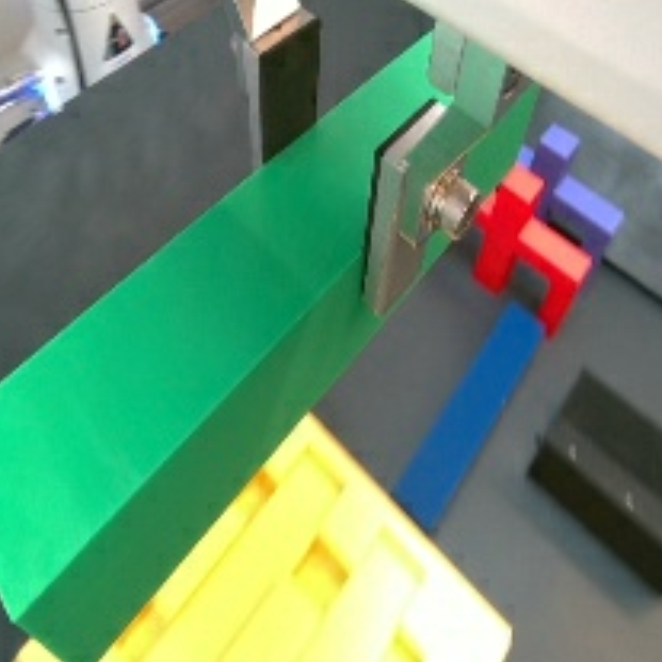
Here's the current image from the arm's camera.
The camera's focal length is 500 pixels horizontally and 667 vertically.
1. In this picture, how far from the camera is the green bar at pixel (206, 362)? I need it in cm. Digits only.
12.4
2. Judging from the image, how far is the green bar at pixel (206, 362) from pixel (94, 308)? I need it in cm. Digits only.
3.4
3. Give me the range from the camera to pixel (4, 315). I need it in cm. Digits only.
37.3
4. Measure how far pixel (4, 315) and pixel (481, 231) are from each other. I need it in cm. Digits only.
48.2
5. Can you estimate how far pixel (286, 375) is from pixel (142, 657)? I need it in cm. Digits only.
27.5
